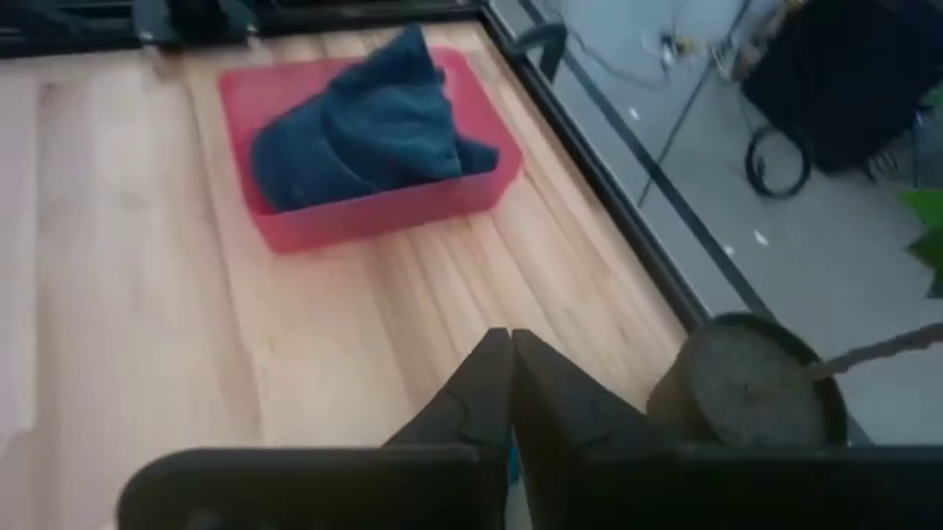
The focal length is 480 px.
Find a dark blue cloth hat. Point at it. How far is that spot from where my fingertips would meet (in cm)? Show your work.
Where the fingertips would meet: pixel (515, 348), depth ~ 10.9 cm
Dark blue cloth hat: pixel (369, 125), depth ~ 42.7 cm
Ahead = object depth - fingertip depth = 42.7 - 10.9 = 31.8 cm
Right of the fingertips ~ -10.0 cm
Down from the fingertips ~ -14.5 cm
Distance = sqrt(ahead**2 + right**2 + down**2) = sqrt(31.8**2 + (-10.0)**2 + (-14.5)**2) = 36.4 cm
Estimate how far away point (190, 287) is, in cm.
39.8
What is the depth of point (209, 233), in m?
0.429
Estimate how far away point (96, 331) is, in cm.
36.6
